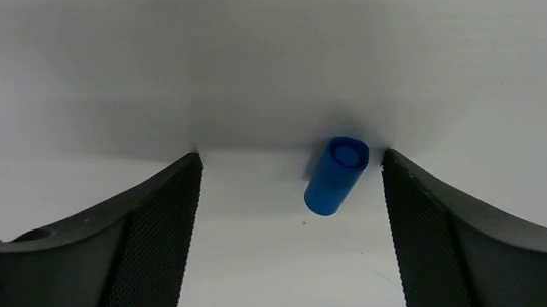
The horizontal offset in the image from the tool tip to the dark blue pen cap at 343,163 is 1.8 cm to the right.
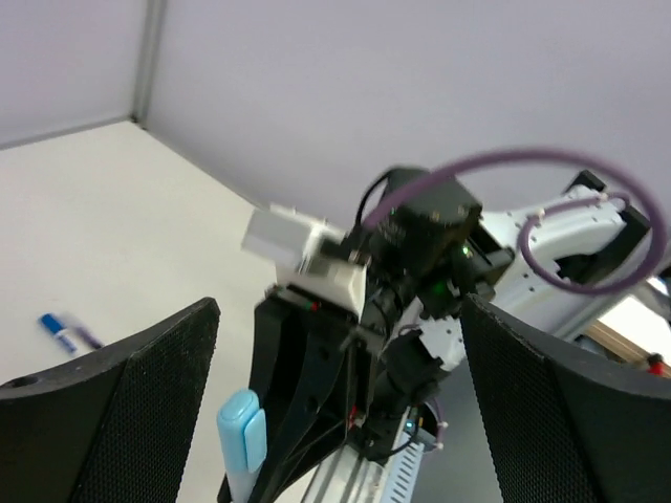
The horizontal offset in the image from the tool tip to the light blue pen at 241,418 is 4.5 cm to the left.
